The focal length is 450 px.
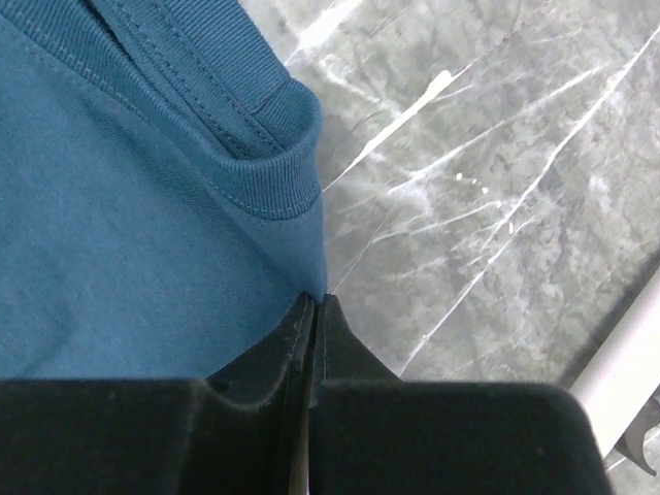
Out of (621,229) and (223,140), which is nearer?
(223,140)

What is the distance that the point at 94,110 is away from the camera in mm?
130

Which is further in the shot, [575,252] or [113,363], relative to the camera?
[575,252]

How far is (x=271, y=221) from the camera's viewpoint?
143 mm

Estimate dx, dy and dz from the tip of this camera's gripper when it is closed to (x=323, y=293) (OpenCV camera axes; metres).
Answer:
(0.002, -0.003, 0.002)

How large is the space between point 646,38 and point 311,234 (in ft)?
0.52

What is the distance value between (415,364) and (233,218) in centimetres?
9.3

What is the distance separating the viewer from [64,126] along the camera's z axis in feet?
0.42

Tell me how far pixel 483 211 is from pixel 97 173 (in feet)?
0.44

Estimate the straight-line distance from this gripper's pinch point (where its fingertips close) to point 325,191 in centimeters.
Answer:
3.7

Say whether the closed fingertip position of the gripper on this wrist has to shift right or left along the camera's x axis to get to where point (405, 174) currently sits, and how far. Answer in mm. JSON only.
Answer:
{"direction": "right", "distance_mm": 31}

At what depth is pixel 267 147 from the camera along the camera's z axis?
0.14m

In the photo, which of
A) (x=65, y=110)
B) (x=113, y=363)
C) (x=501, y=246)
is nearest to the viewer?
(x=65, y=110)

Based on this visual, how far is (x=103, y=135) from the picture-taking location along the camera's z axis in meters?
0.13

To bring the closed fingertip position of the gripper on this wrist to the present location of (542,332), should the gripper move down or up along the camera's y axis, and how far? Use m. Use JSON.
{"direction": "down", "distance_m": 0.020}

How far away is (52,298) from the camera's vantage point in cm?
14.8

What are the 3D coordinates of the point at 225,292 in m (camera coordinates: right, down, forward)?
(-0.036, 0.015, 0.155)

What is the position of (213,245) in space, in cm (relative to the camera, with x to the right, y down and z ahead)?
(-3.9, -0.1, 14.9)

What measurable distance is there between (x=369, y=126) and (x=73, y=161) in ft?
0.30

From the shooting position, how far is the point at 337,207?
15.4 cm

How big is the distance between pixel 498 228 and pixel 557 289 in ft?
0.15

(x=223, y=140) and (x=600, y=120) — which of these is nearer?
(x=223, y=140)

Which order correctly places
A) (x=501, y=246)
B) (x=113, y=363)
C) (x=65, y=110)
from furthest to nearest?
(x=501, y=246) > (x=113, y=363) > (x=65, y=110)

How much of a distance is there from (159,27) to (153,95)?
0.061 ft

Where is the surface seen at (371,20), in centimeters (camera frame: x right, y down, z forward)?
(1.3, -7.3, 14.2)

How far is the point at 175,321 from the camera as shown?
157 millimetres

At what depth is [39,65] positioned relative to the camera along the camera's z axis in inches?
4.87
